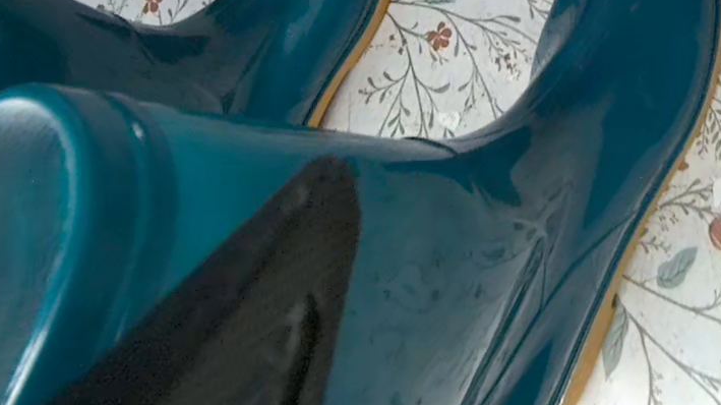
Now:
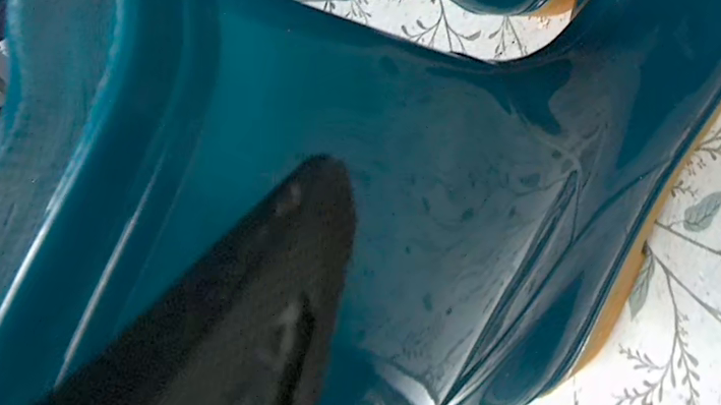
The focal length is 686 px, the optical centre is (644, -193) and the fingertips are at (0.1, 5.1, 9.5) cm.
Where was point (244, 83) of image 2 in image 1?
[201, 224]
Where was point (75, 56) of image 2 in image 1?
[22, 222]
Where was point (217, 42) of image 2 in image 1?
[173, 194]
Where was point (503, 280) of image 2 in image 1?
[476, 355]
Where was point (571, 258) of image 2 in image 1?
[541, 323]
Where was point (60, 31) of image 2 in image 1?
[4, 195]
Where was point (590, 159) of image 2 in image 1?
[556, 222]
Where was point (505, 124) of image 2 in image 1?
[467, 205]
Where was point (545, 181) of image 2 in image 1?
[511, 252]
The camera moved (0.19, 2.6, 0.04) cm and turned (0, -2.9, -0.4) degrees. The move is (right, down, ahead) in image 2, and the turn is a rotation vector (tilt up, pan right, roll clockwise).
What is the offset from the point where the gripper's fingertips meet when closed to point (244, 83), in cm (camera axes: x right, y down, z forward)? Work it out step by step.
Same point in image 1: (201, 224)
Lens distortion: small
Corrected for the turn = (201, 224) rotated by (0, 2.9, 0.4) degrees = (246, 208)
Parallax in y = 208 - 83 = 125 px
Pixels from centre = 208 - (-193) = 401 px
Depth = (focal length · move down - pixels from centre · move ahead) / parallax = (686 · 2.6 - 401 · 0.04) / 125 = (1783.6 - 16.04) / 125 = 1767.56 / 125 = 14.1 cm
Right of the camera ≈ -8.2 cm
Down from the camera ≈ 5.3 cm
Offset = (right, down, depth) - fingertips = (-8.2, 5.3, 14.1) - (0.1, 5.1, 9.5) = (-8.3, 0.2, 4.6) cm
Would the fingertips close on that exact spot? no
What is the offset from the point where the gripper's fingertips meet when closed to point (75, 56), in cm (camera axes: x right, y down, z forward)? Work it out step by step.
Same point in image 1: (22, 222)
Lens distortion: small
Corrected for the turn = (22, 222) rotated by (0, 2.9, 0.4) degrees = (80, 200)
Parallax in y = 200 - 56 = 144 px
Pixels from centre = 200 - (-193) = 393 px
Depth = (focal length · move down - pixels from centre · move ahead) / parallax = (686 · 2.6 - 393 · 0.04) / 144 = (1783.6 - 15.72) / 144 = 1767.88 / 144 = 12.3 cm
Right of the camera ≈ -10.2 cm
Down from the camera ≈ 4.2 cm
Offset = (right, down, depth) - fingertips = (-10.2, 4.2, 12.3) - (0.1, 5.1, 9.5) = (-10.3, -0.9, 2.8) cm
Would the fingertips close on that exact spot? no
